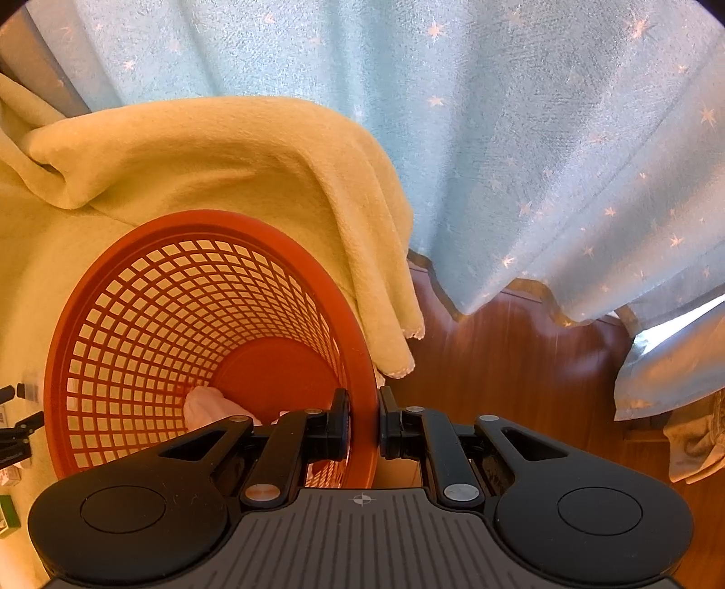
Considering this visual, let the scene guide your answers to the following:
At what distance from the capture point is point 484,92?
28.8cm

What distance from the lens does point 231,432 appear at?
7.9 centimetres

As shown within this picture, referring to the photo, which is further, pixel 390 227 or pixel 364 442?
pixel 390 227

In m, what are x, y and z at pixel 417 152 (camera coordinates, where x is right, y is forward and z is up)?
(0.078, 0.434, 0.230)

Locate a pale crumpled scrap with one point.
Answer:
(211, 405)

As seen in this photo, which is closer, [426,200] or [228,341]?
[228,341]

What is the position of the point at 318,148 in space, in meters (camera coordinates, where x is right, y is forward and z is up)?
(-0.033, 0.235, 0.127)

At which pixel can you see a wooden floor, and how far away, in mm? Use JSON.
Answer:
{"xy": [499, 363], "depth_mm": 726}

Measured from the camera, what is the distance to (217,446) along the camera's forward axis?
71 mm

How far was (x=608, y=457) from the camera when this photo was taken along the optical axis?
63.9 cm

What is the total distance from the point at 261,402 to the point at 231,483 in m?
0.19

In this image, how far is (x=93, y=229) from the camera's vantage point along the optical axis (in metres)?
0.39

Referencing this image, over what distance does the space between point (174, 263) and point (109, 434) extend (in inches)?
4.69

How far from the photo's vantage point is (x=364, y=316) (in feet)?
1.23

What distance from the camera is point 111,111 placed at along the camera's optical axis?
24.5 centimetres

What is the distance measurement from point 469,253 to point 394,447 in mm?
464

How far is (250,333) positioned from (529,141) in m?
0.32

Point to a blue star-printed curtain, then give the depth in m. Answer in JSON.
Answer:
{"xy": [543, 159], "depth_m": 0.280}

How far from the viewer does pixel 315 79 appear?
324 millimetres

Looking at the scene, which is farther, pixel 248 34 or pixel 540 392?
pixel 540 392
